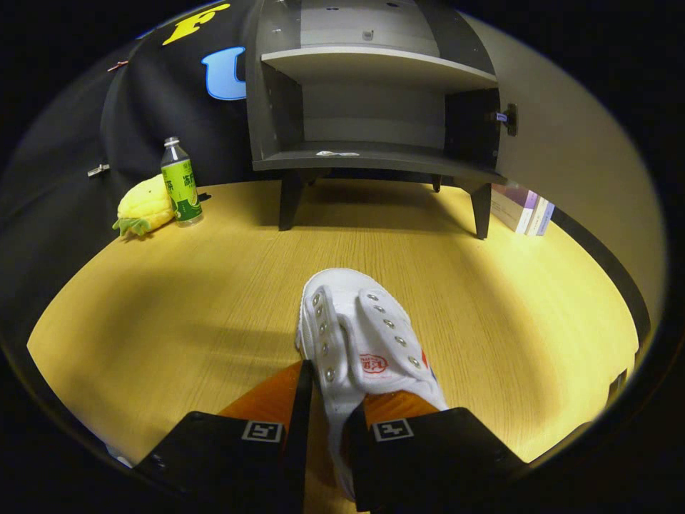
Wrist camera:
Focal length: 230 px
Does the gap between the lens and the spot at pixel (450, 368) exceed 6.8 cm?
yes
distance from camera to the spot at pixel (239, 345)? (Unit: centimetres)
17.7 cm
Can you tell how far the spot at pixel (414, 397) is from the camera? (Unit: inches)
3.5 in
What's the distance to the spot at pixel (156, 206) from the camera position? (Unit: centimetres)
35.6 cm
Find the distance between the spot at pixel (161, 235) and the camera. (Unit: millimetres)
357 mm
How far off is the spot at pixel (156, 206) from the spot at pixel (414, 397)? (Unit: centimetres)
53.0 cm
